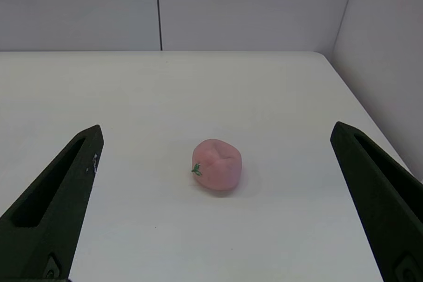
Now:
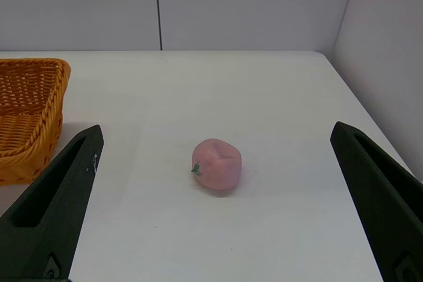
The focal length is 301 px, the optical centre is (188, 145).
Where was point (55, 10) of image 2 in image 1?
[55, 10]
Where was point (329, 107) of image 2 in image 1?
[329, 108]
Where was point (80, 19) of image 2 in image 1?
[80, 19]
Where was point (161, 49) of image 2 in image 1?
[161, 49]
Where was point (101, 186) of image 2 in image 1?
[101, 186]
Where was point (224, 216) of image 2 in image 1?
[224, 216]
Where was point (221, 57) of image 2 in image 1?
[221, 58]
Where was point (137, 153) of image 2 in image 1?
[137, 153]
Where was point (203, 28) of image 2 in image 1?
[203, 28]
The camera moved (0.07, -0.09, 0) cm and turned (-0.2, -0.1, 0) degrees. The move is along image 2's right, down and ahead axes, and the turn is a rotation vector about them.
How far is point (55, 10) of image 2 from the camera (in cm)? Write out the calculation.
Same point in image 1: (55, 10)
Lens distortion: small
Without the rotation = (55, 10) rotated by (0.2, 0.1, 0) degrees = (55, 9)
Shift in y = 9 - 10 = -1 px, too small to triangulate
Depth ~ 61.6 cm
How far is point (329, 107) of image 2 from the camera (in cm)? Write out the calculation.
Same point in image 1: (329, 108)
Lens distortion: small
Without the rotation = (329, 108) rotated by (0.2, 0.1, 0) degrees = (330, 107)
Shift in x = 330 - 329 = 1 px, too small to triangulate
Depth ~ 46.8 cm
